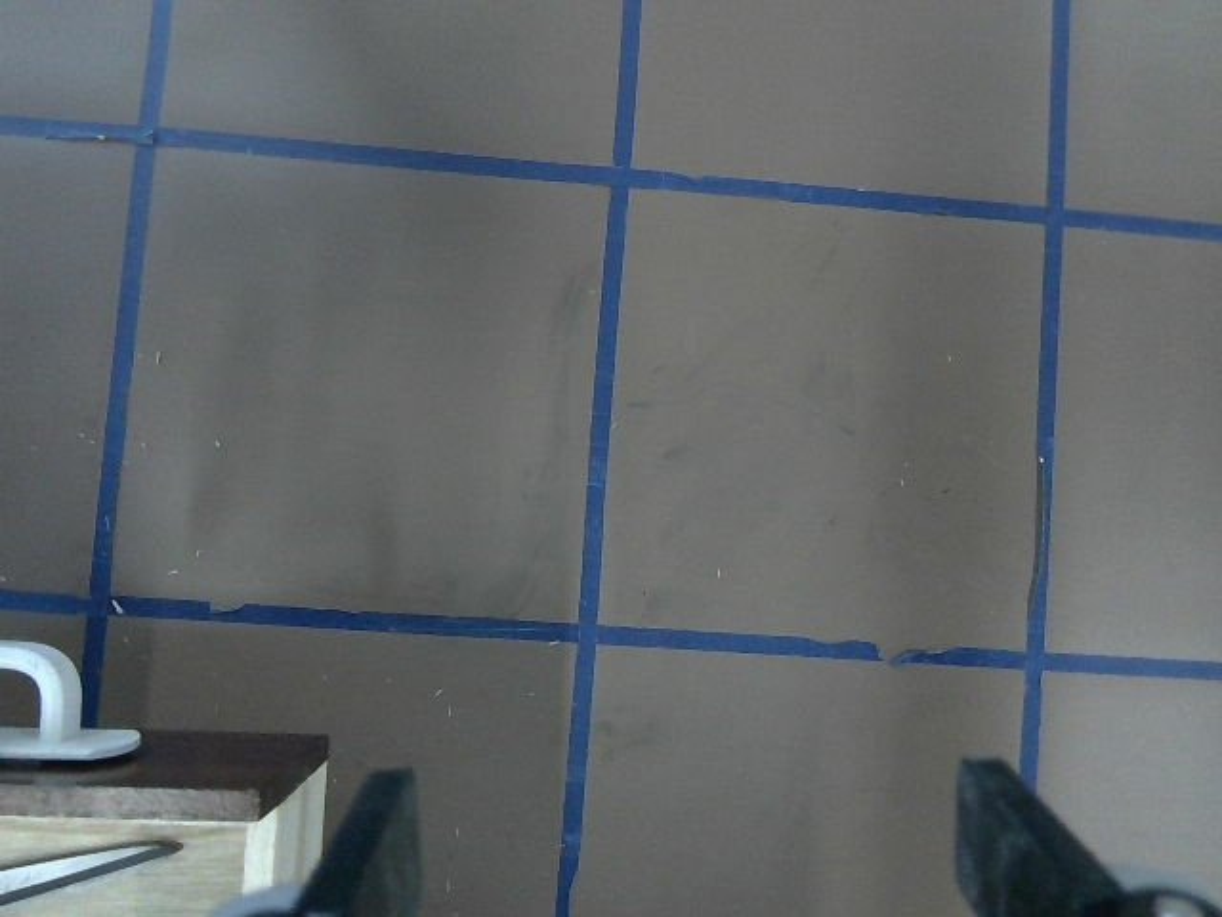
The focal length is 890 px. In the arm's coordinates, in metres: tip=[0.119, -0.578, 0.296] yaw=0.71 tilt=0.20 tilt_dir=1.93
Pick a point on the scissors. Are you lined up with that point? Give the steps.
Scissors: pixel (27, 879)
Where the gripper would land: (603, 624)
Gap right in the image ≈ -0.216 m
Gap up in the image ≈ -0.075 m
Image right, in the arm's axes = (cos(yaw), sin(yaw)) = (cos(0.71), sin(0.71)) = (0.758, 0.652)
Image up, in the arm's axes = (-sin(yaw), cos(yaw)) = (-0.652, 0.758)
Move = gap right · image right + gap up · image up = -0.216 · (0.758, 0.652) + (-0.075) · (-0.652, 0.758) = (-0.115, -0.198) m
Target = tip + move = (0.119, -0.578) + (-0.115, -0.198) = (0.004, -0.776) m
Length of the move = √((-0.115)² + (-0.198)²) = 0.229 m
Lined up (within 0.02 m)? 0.229 ≥ 0.02, so no
